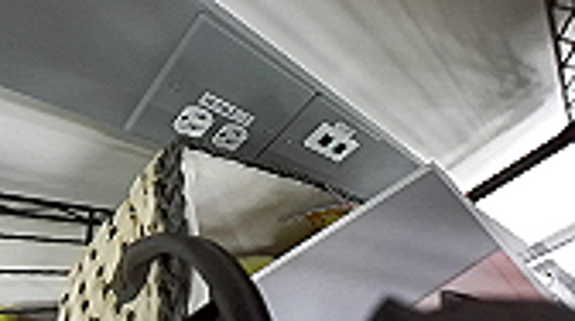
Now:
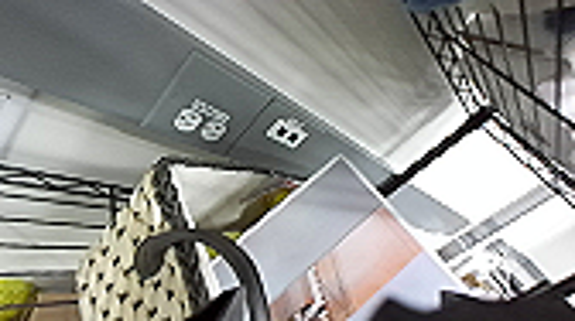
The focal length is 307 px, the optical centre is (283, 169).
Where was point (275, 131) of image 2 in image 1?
[316, 139]
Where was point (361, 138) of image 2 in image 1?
[419, 149]
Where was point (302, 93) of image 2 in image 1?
[354, 89]
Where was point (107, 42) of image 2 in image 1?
out of view
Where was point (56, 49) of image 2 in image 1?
out of view
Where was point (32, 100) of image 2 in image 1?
out of view
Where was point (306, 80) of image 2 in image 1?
[360, 69]
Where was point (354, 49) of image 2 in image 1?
[431, 26]
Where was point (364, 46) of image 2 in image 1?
[446, 22]
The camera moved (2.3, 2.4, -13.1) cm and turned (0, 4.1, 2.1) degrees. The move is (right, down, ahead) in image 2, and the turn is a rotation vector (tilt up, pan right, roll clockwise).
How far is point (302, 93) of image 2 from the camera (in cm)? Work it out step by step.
Same point in image 1: (354, 89)
Lens distortion: small
Corrected for the turn = (354, 89) rotated by (0, -4.1, -2.1) degrees = (328, 88)
Shift in x = 328 - 302 = 26 px
Pixels from centre = 328 - 283 = 45 px
Depth = (focal length * move right - pixels from centre * move ahead) / shift = (307 * 2.3 - 45 * (-13.1)) / 26 = (706.1 - (-589.5)) / 26 = 1295.6 / 26 = 49.8 cm
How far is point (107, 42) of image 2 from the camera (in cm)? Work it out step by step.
Same point in image 1: out of view, so can't triangulate
Depth ~ 30.3 cm
